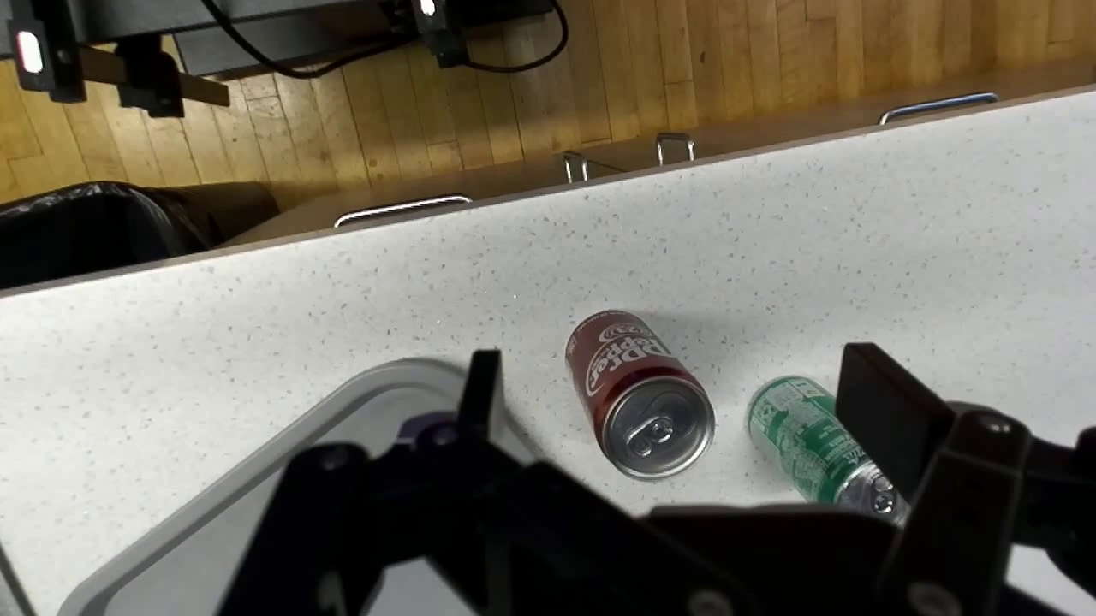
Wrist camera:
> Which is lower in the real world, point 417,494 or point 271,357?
Point 271,357.
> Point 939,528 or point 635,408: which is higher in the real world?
Point 939,528.
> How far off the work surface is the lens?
358 millimeters.
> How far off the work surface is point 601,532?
288 millimeters.
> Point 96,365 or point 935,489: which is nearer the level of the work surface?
Point 96,365.
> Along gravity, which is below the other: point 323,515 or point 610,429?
Point 610,429.
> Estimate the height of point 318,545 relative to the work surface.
280 millimeters.
